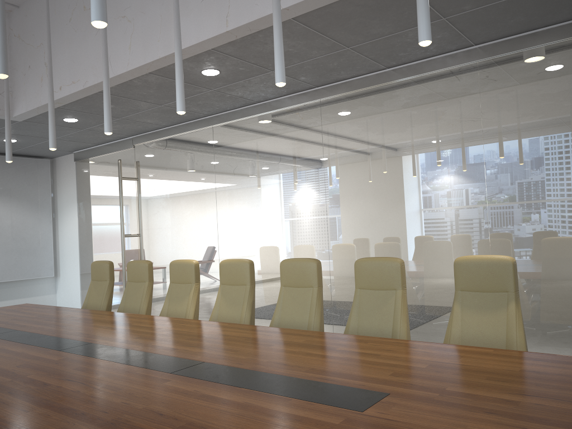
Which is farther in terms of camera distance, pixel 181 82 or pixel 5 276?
pixel 5 276

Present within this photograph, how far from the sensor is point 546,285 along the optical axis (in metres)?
4.86

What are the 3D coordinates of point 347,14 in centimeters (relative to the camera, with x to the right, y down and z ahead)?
(53, -173, 428)

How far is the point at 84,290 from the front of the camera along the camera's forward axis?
9.91 meters

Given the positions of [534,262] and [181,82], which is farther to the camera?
[534,262]

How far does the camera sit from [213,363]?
2.93 metres

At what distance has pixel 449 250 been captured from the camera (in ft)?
17.8

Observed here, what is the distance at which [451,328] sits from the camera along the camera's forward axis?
11.9ft

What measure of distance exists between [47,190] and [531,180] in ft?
30.4

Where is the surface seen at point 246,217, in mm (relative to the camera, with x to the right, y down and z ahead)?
(-577, 37, 7254)

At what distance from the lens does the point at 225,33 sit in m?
4.52

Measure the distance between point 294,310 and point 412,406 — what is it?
2419 mm

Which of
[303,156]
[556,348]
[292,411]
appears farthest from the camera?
[303,156]

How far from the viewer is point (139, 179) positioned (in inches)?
347

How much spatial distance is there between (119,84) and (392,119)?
3255 millimetres

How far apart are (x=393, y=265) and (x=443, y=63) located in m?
2.70

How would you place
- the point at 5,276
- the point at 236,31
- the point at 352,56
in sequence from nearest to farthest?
the point at 236,31, the point at 352,56, the point at 5,276

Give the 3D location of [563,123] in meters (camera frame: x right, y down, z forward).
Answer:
(2.66, -0.87, 4.76)

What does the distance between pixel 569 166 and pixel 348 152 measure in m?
2.45

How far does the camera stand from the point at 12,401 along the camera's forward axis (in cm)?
243

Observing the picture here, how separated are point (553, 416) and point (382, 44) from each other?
4.03 meters

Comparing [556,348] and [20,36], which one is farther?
[20,36]

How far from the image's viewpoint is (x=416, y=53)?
5.37m
